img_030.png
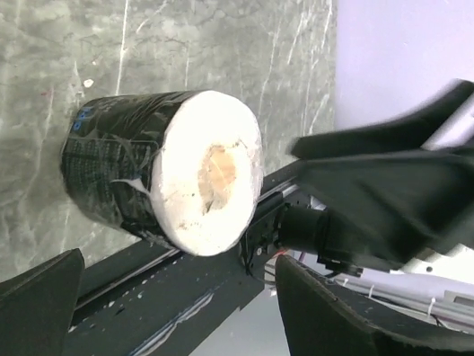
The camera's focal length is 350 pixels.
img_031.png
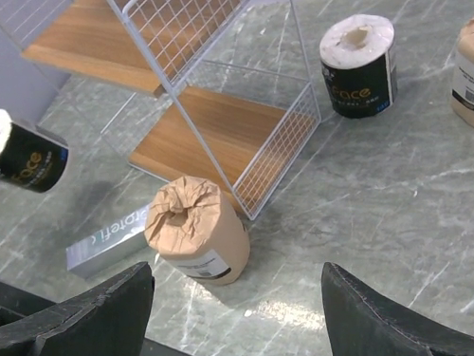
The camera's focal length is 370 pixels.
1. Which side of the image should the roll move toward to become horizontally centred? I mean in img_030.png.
Right
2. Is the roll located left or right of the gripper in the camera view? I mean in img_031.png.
Right
